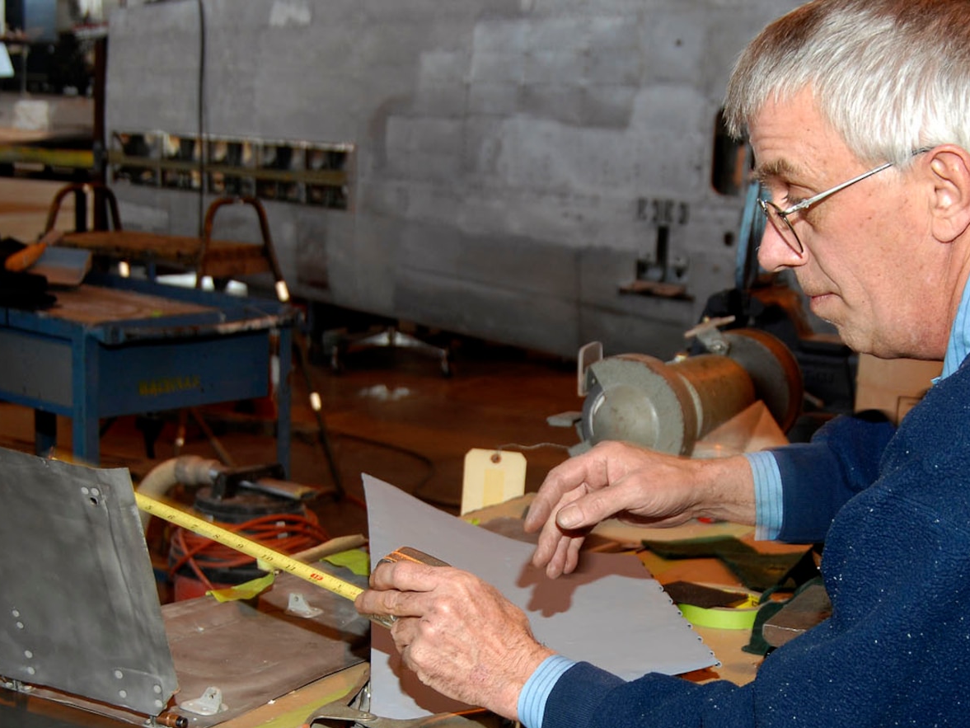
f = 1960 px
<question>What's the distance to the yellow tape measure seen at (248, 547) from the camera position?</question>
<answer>6.4 ft</answer>
